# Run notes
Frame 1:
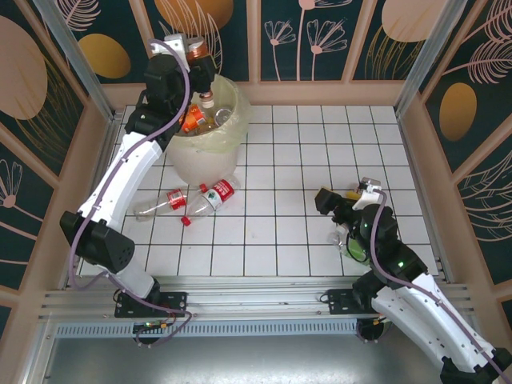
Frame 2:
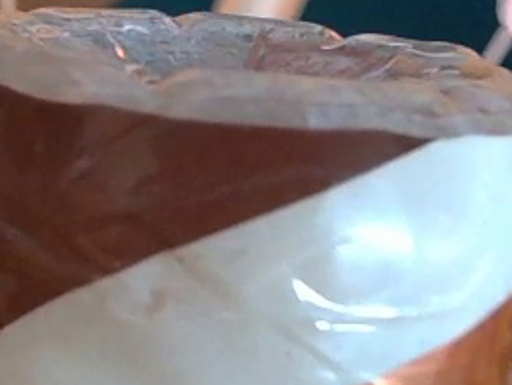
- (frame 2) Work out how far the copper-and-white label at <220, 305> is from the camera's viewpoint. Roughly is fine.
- 56 millimetres.
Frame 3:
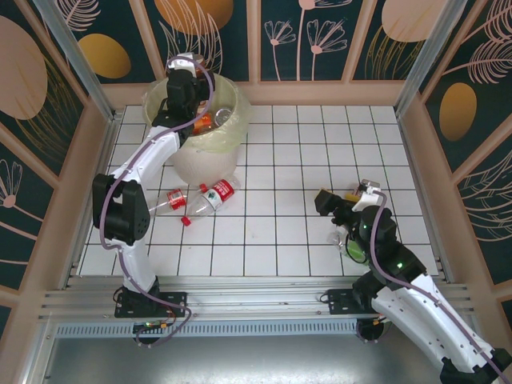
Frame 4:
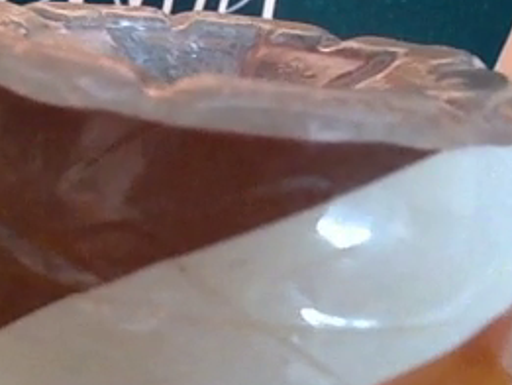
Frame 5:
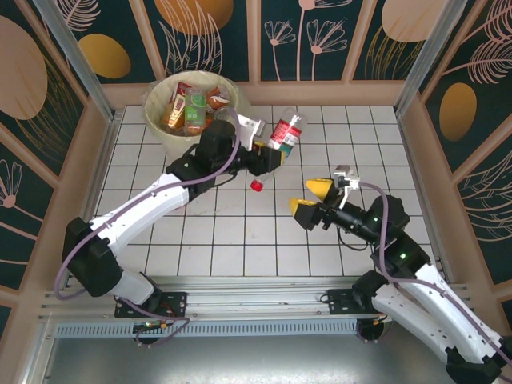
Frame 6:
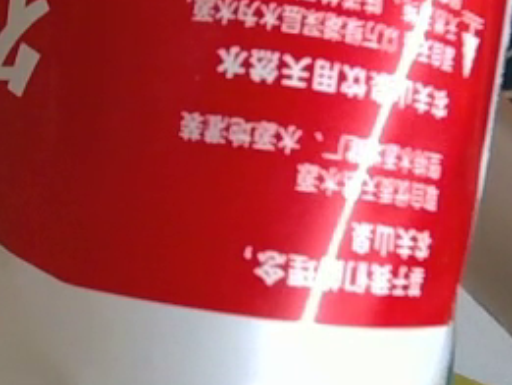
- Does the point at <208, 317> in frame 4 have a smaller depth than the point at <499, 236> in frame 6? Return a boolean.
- True
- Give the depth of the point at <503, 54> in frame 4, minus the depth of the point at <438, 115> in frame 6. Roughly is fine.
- 247 millimetres.
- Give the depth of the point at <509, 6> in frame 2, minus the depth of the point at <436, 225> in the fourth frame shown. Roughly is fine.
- 390 millimetres.
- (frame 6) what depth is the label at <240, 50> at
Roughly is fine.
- 55 millimetres.
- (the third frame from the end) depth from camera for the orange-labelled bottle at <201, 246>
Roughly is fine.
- 53 millimetres.
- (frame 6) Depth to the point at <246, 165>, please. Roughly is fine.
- 55 millimetres.
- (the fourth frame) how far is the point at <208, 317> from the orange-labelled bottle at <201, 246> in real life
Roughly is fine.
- 5 millimetres.
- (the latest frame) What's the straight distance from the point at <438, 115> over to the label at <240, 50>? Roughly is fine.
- 18 millimetres.
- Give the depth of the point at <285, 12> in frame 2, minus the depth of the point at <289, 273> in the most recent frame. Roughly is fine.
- 350 millimetres.
